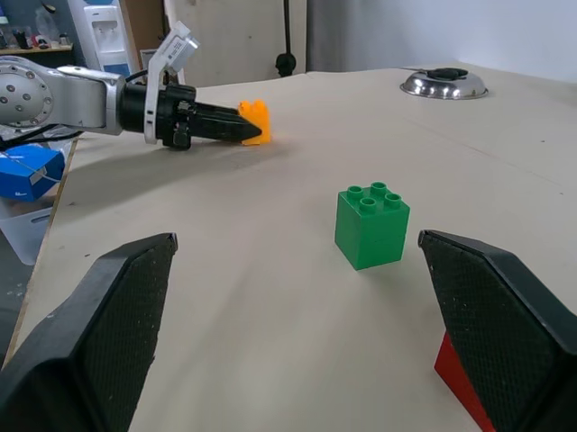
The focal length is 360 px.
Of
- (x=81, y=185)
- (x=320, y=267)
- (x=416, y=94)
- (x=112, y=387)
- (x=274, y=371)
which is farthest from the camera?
(x=416, y=94)

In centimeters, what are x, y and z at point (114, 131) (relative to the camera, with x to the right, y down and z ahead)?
(-17.0, -8.4, 35.7)

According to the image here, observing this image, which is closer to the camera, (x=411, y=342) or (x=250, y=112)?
(x=411, y=342)

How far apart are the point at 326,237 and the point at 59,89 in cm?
27.5

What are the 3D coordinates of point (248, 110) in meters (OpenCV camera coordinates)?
(-0.038, -0.113, 0.382)

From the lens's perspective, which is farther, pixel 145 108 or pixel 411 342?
pixel 145 108

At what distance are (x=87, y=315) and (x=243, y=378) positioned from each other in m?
0.113

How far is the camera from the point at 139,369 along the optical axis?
0.075 metres

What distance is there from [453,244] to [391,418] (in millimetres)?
91

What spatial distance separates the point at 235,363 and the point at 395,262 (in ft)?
0.382

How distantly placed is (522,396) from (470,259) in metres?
0.027

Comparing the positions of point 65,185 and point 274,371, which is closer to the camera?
point 274,371

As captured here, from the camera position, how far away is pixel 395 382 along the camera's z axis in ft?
0.504

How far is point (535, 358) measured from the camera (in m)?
0.060

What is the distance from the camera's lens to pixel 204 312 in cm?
19.0

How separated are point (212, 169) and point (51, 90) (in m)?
0.158

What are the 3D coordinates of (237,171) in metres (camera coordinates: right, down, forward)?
(-0.044, -0.042, 0.341)

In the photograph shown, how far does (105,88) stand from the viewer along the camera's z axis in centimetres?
33.9

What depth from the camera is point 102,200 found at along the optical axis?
0.298 m

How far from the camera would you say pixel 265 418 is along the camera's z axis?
141 mm

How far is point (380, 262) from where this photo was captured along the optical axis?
0.219 meters

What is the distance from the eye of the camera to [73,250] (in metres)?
0.243

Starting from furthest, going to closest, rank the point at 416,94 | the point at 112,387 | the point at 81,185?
the point at 416,94 → the point at 81,185 → the point at 112,387
